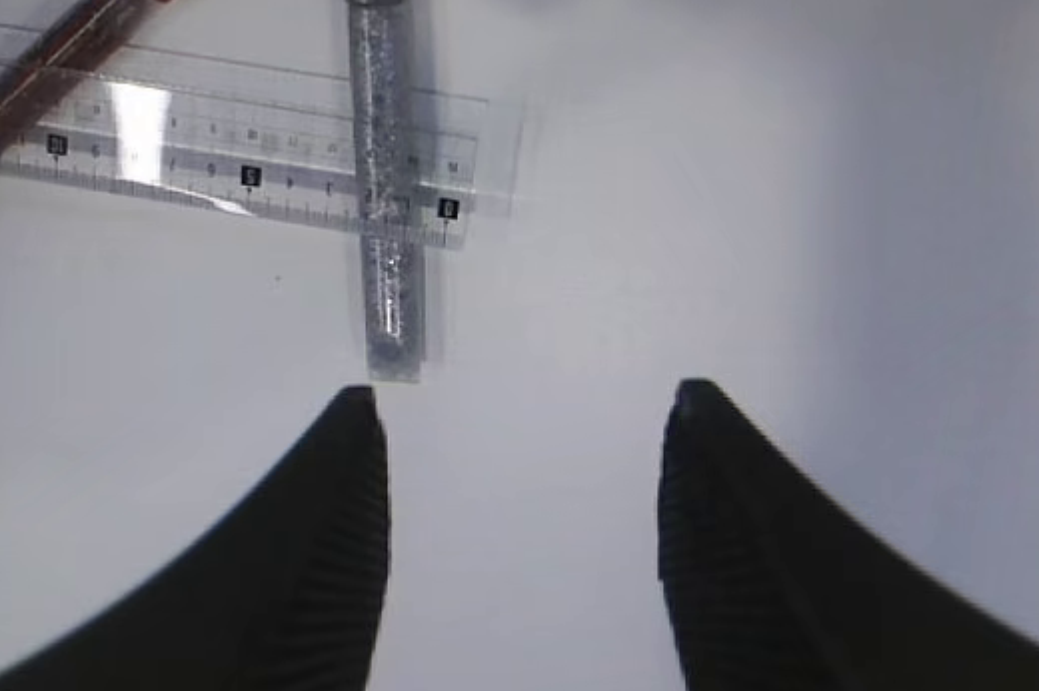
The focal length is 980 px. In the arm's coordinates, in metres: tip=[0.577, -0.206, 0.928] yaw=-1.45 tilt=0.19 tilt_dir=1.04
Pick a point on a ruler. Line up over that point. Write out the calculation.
Ruler: pixel (186, 140)
Spot straight below the gripper: (588, 150)
Offset right in the picture ≈ -0.098 m
Offset up in the picture ≈ 0.003 m
Picture right, in the arm's axes = (cos(yaw), sin(yaw)) = (cos(-1.45), sin(-1.45)) = (0.121, -0.993)
Picture up, in the arm's axes = (-sin(yaw), cos(yaw)) = (0.993, 0.121)
Move = offset right × picture right + offset up × picture up = -0.098 × (0.121, -0.993) + 0.003 × (0.993, 0.121) = (-0.009, 0.098) m
Goal = tip + move = (0.577, -0.206) + (-0.009, 0.098) = (0.568, -0.108) m
Distance to move = √((-0.009)² + 0.098²) = 0.098 m
Lined up before moving (within 0.02 m)? 0.098 ≥ 0.02, so no
